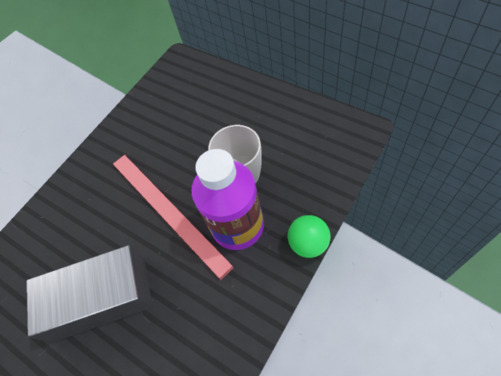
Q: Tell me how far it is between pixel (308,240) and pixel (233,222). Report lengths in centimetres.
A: 7.0
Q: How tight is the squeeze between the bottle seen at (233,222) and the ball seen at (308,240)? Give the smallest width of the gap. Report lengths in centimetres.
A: 2.8
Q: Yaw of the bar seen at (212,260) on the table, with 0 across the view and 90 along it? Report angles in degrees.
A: 47
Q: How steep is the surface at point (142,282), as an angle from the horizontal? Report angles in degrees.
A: 90
